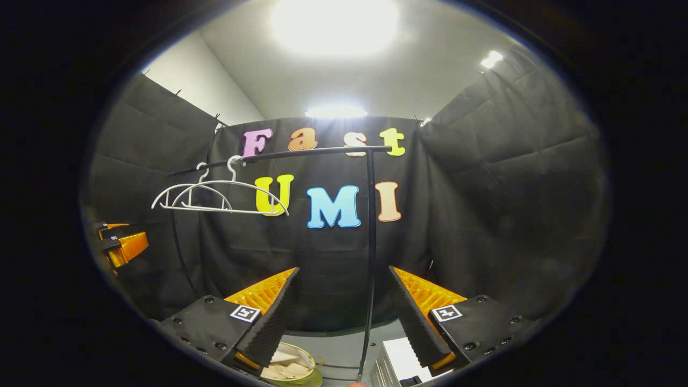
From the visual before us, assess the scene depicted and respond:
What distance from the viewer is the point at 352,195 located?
1122mm

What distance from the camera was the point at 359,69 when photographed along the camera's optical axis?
155.1 centimetres

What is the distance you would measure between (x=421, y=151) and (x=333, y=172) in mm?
689

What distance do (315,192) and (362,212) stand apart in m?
0.338

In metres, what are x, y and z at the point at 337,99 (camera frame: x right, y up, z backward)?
(-0.114, 1.667, -2.203)

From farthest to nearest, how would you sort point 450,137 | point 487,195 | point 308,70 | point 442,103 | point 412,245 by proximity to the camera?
1. point 442,103
2. point 308,70
3. point 412,245
4. point 450,137
5. point 487,195

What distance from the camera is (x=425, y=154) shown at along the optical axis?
115.1 centimetres

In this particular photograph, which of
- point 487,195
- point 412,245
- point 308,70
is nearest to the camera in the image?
point 487,195

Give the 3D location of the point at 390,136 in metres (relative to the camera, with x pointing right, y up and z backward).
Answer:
(0.351, 0.540, -1.232)

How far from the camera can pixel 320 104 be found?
2.296 meters

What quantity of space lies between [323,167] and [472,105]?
104.7 cm

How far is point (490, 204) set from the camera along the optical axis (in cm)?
56.1

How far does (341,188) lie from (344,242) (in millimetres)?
397

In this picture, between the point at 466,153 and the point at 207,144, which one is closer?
the point at 466,153

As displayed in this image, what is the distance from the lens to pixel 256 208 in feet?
3.483

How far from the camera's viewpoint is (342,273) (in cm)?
99.8

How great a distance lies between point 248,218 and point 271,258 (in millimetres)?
339

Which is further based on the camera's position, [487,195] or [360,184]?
[360,184]

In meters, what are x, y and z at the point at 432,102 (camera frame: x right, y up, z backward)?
(1.335, 1.655, -2.016)

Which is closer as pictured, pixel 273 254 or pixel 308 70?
pixel 273 254

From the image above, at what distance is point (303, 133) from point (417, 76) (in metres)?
1.773

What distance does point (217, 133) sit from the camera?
1.159 meters

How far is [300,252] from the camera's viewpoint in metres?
1.009
